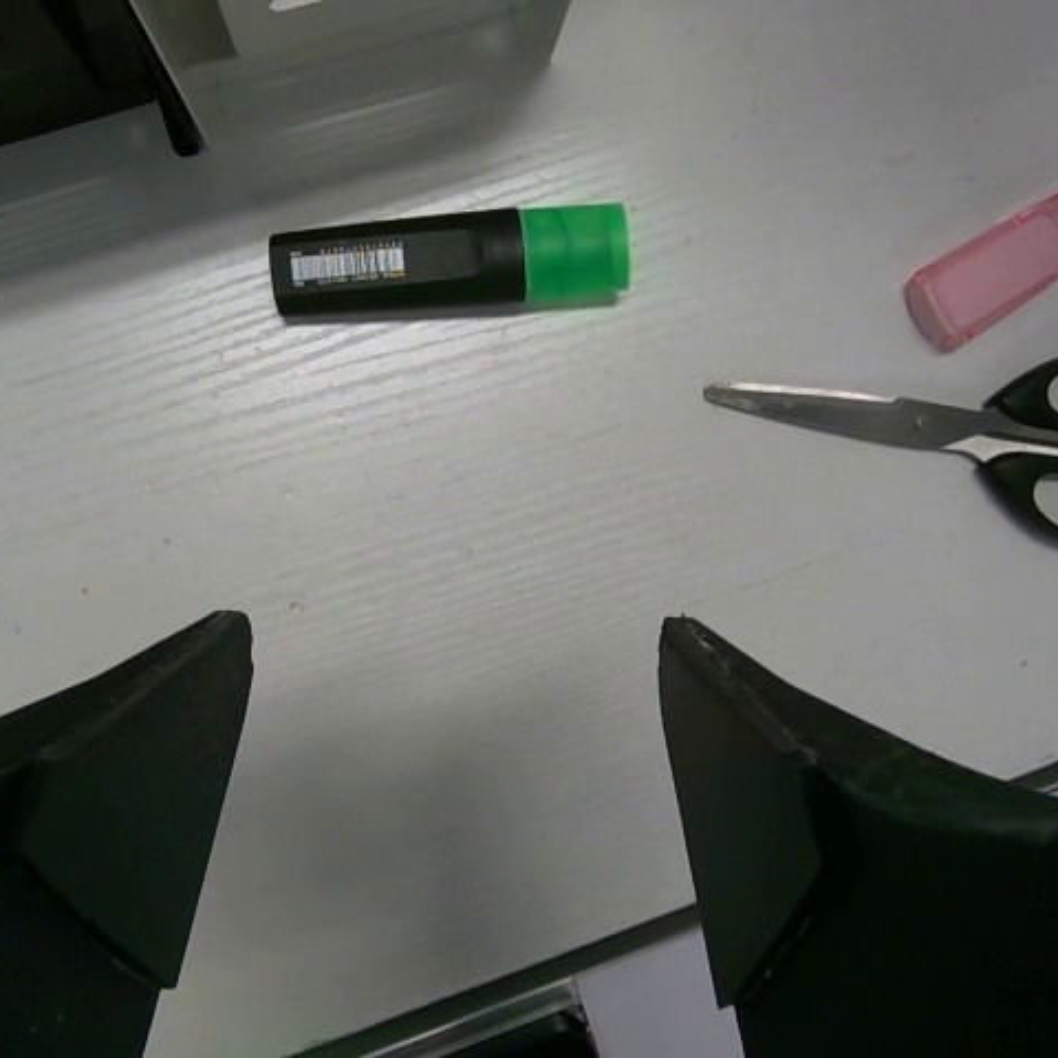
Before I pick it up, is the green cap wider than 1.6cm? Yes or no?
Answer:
Yes.
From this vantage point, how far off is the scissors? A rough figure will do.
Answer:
28cm.
